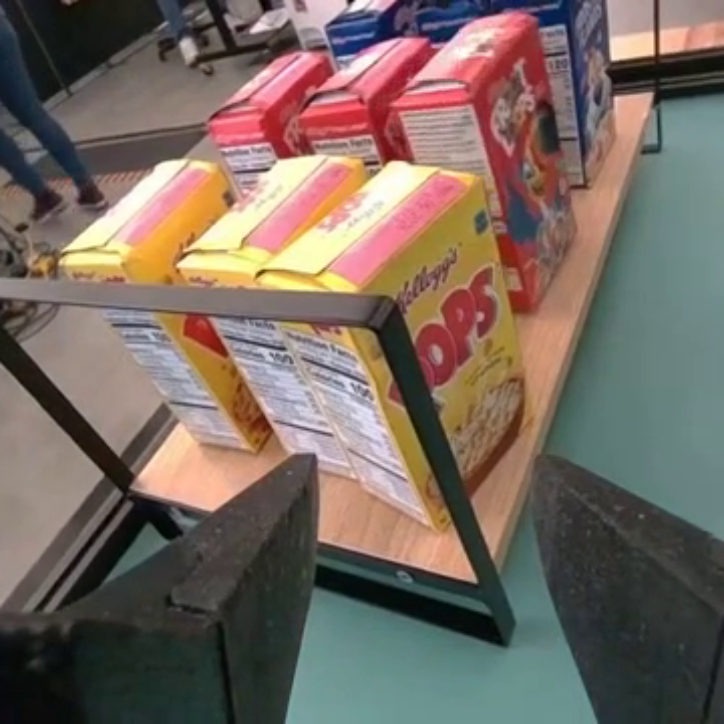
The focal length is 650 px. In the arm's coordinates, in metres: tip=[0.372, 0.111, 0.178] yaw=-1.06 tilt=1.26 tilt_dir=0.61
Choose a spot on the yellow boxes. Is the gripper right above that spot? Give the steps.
Yellow boxes: at (346, 387)
Going straight down, the gripper lands: below the image
Offset right in the image ≈ -0.034 m
Offset up in the image ≈ 0.091 m
Image right, in the arm's axes = (cos(yaw), sin(yaw)) = (cos(-1.06), sin(-1.06)) = (0.489, -0.872)
Image up, in the arm's axes = (-sin(yaw), cos(yaw)) = (0.872, 0.489)
Move = offset right × image right + offset up × image up = -0.034 × (0.489, -0.872) + 0.091 × (0.872, 0.489) = (0.063, 0.074) m
New position = tip + move = (0.372, 0.111) + (0.063, 0.074) = (0.435, 0.185) m
Length of the move = √(0.063² + 0.074²) = 0.097 m
Lined up (within 0.02 m)? 0.097 ≥ 0.02, so no
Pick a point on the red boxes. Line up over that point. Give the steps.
Red boxes: at (493, 139)
Going straight down, the gripper lands: below the image
Offset right in the image ≈ 0.037 m
Offset up in the image ≈ 0.207 m
Image right, in the arm's axes = (cos(yaw), sin(yaw)) = (cos(-1.06), sin(-1.06)) = (0.489, -0.872)
Image up, in the arm's axes = (-sin(yaw), cos(yaw)) = (0.872, 0.489)
Move = offset right × image right + offset up × image up = 0.037 × (0.489, -0.872) + 0.207 × (0.872, 0.489) = (0.199, 0.069) m
New position = tip + move = (0.372, 0.111) + (0.199, 0.069) = (0.571, 0.180) m
Length of the move = √(0.199² + 0.069²) = 0.211 m
Lined up before moving (within 0.02 m)? 0.211 ≥ 0.02, so no
